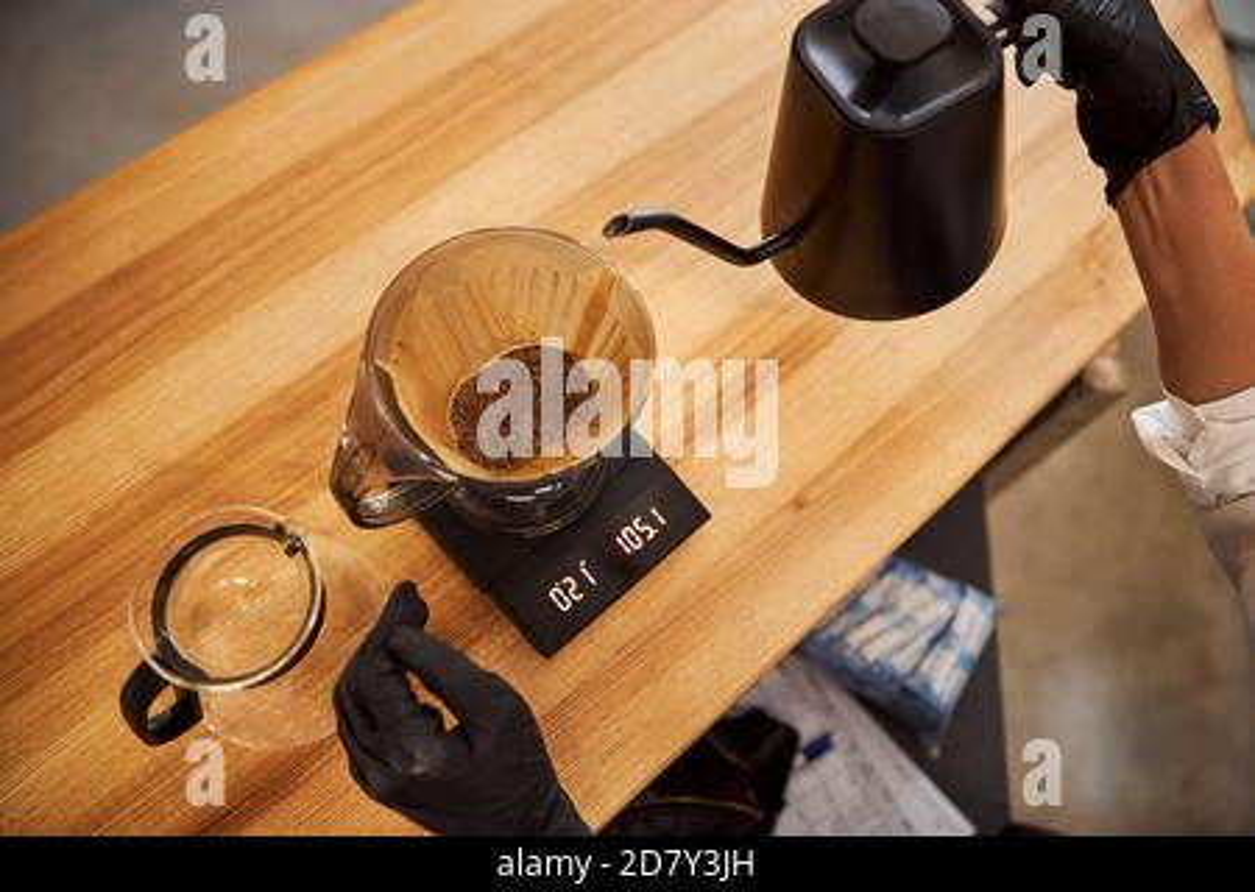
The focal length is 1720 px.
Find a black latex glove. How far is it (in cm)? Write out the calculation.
Location: (442, 756)
Opposite edges: (358, 650), (542, 832)
Size in pixels = sqrt((542 - 358)^2 + (832 - 650)^2) = 259 px
Actual size ≈ 11.7 cm
Depth = focal length * actual size / size in pixels = 1720 * 11.7 / 259 = 77.7 cm
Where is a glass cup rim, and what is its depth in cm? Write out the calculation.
Location: (475, 238)
Opposite edges: (386, 400), (631, 282)
Size in pixels = sqrt((631 - 386)^2 + (400 - 282)^2) = 272 px
Actual size ≈ 11.9 cm
Depth = focal length * actual size / size in pixels = 1720 * 11.9 / 272 = 75.2 cm
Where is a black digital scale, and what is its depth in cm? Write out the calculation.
Location: (575, 550)
Opposite edges: (481, 586), (701, 503)
Size in pixels = sqrt((701 - 481)^2 + (586 - 503)^2) = 235 px
Actual size ≈ 11.8 cm
Depth = focal length * actual size / size in pixels = 1720 * 11.8 / 235 = 86.4 cm
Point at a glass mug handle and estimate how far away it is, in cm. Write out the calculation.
Location: (380, 486)
Opposite edges: (333, 469), (436, 503)
Size in pixels = sqrt((436 - 333)^2 + (503 - 469)^2) = 108 px
Actual size ≈ 4.9 cm
Depth = focal length * actual size / size in pixels = 1720 * 4.9 / 108 = 78.0 cm
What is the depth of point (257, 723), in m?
0.84
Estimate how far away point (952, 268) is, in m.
0.79
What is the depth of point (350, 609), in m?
0.85
